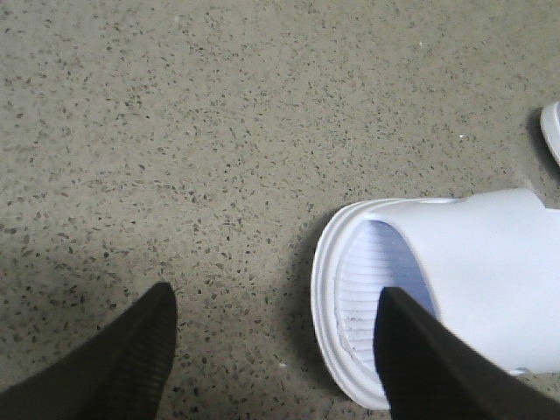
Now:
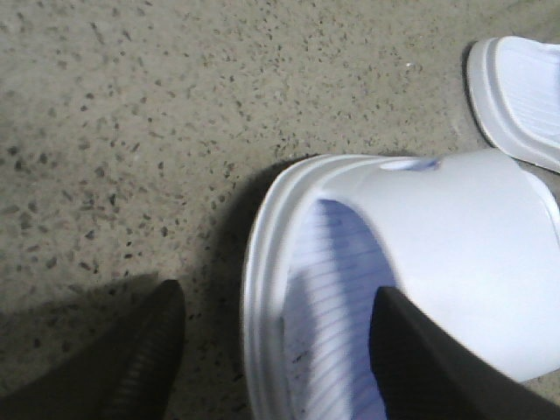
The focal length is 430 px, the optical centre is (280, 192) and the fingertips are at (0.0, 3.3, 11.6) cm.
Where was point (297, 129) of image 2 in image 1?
[361, 183]
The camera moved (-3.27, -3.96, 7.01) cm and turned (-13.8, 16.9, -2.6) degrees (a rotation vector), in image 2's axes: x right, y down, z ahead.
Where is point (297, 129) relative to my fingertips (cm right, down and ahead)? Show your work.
Match in image 1: (361, 183)
Lens distortion: small
Without the rotation = (361, 183) rotated by (13.8, -16.9, 2.6) degrees = (236, 78)
Shift in x = 236 - 297 = -61 px
Pixels from centre = 236 - 280 = -44 px
Depth = (focal length * move right - pixels from centre * move ahead) / shift = (430 * (-3.27) - (-44) * 7.01) / (-61) = (-1406.1 - (-308.44)) / (-61) = -1097.66 / (-61) = 18.0 cm
Right of the camera = (x - centre x) * depth / focal length = (297 - 280) * 18.0 / 430 = 0.7 cm
Down from the camera = (y - centre y) * depth / focal length = (129 - 192) * 18.0 / 430 = -2.6 cm
From the fingertips = (right, down, depth) - fingertips = (0.7, -2.6, 18.0) - (0.0, 3.3, 11.6) = (0.7, -5.9, 6.4) cm
If I closed now, would that point be between the fingertips? no
